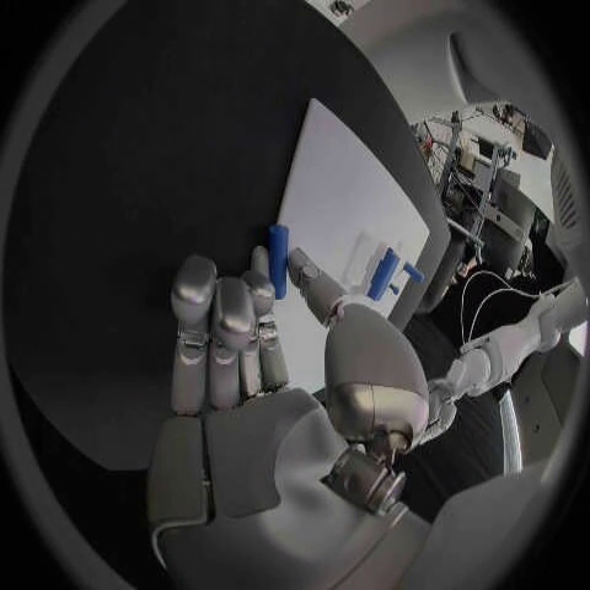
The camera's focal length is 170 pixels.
How far is the blue peg at (278, 258) from the spot at (192, 250)? (in cm) Digits only.
6.6
Please give distance of the spot at (274, 207) from the spot at (226, 236). (in cm) Digits only.
4.2
Calculate the distance from the spot at (242, 236) to the spot at (347, 273). (in cm) Digits only.
13.6
Report the depth value at the blue peg at (278, 258). (in cm) Digits only.
12.9
What's the range from the camera to the spot at (347, 273)? (in cm) Digits only.
20.2
How far would I have to move to get from the spot at (429, 317) to the spot at (236, 165) in a straight line? (in cm) Digits only.
358.2
Estimate depth: the spot at (226, 236). (in cm) Digits only.
11.6
